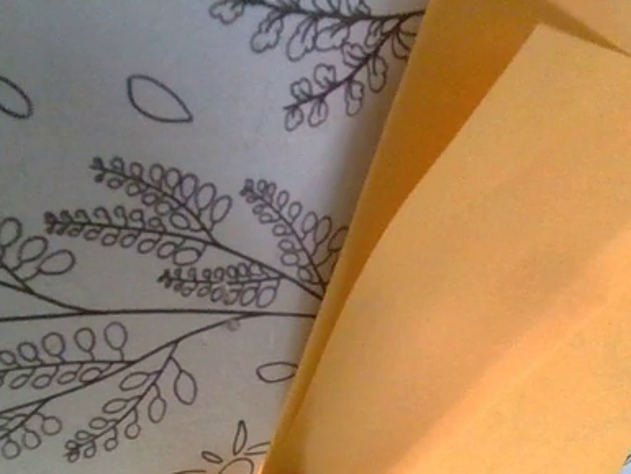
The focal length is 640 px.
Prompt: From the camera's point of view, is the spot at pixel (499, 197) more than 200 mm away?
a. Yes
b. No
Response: b.

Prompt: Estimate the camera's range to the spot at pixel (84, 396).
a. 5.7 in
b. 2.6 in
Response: b.

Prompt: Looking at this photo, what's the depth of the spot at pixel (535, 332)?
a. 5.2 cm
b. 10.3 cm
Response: b.

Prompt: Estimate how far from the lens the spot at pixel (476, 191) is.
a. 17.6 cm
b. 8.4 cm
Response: b.

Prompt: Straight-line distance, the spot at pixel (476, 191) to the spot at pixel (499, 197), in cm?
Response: 0.5 cm

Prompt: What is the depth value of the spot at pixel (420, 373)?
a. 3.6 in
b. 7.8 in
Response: a.

